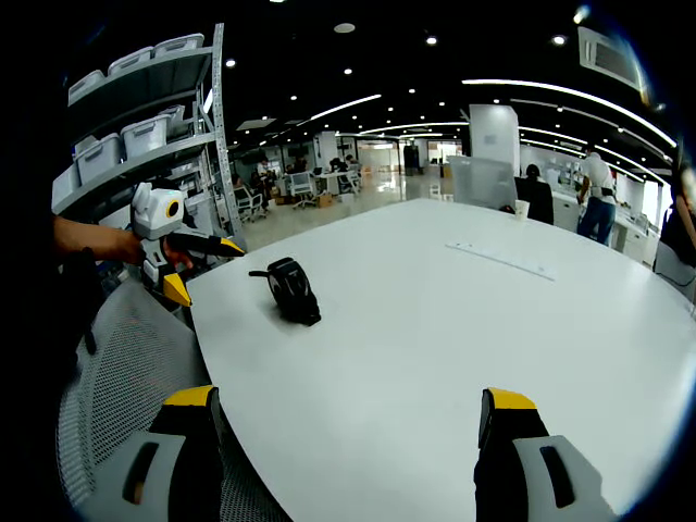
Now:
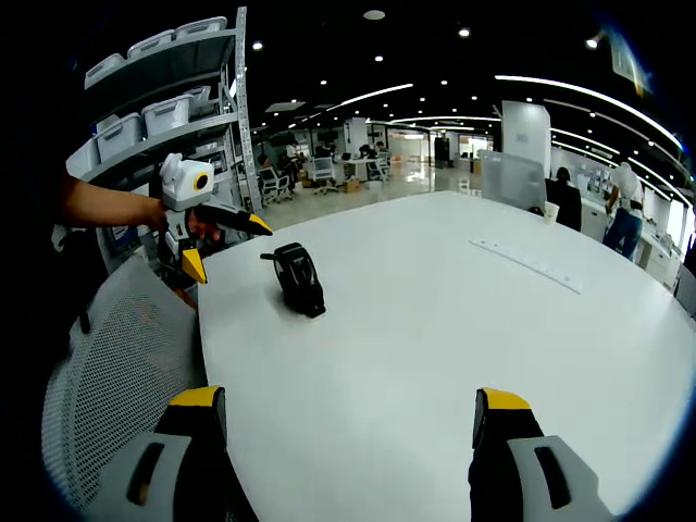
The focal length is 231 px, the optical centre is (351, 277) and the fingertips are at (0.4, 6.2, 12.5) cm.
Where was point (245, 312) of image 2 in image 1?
[242, 326]
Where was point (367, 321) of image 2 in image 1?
[361, 325]
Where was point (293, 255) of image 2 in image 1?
[286, 268]
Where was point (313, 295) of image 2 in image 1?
[308, 304]
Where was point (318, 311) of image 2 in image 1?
[314, 319]
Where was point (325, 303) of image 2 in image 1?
[320, 311]
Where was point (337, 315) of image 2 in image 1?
[333, 322]
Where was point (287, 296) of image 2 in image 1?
[283, 308]
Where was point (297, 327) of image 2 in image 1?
[295, 337]
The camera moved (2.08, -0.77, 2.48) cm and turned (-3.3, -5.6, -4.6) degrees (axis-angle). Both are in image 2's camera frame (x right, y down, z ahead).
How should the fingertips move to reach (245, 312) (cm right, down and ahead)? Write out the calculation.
In image 1: (242, 326)
Lens distortion: small
Corrected for the turn = (242, 326) rotated by (3.3, 5.6, 4.6) degrees = (266, 303)
Parallax in x = 266 - 245 = 21 px
Pixels from centre = 266 - 351 = -85 px
Depth = (focal length * move right - pixels from centre * move ahead) / parallax = (231 * 2.08 - (-85) * 2.48) / 21 = (480.48 - (-210.8)) / 21 = 691.28 / 21 = 32.9 cm
Right of the camera ≈ -16.5 cm
Down from the camera ≈ 5.4 cm
Offset = (right, down, depth) - fingertips = (-16.5, 5.4, 32.9) - (0.4, 6.2, 12.5) = (-16.9, -0.8, 20.4) cm
Is that point where the fingertips would close? no
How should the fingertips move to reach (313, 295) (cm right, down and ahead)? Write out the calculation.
In image 1: (308, 304)
Lens distortion: small
Corrected for the turn = (308, 304) rotated by (3.3, 5.6, 4.6) degrees = (330, 288)
Parallax in x = 330 - 313 = 17 px
Pixels from centre = 330 - 351 = -21 px
Depth = (focal length * move right - pixels from centre * move ahead) / parallax = (231 * 2.08 - (-21) * 2.48) / 17 = (480.48 - (-52.08)) / 17 = 532.56 / 17 = 31.3 cm
Right of the camera = (x - centre x) * depth / focal length = (313 - 351) * 31.3 / 231 = -5.1 cm
Down from the camera = (y - centre y) * depth / focal length = (295 - 277) * 31.3 / 231 = 2.4 cm
Offset = (right, down, depth) - fingertips = (-5.1, 2.4, 31.3) - (0.4, 6.2, 12.5) = (-5.5, -3.8, 18.8) cm
Is that point where the fingertips would close? no
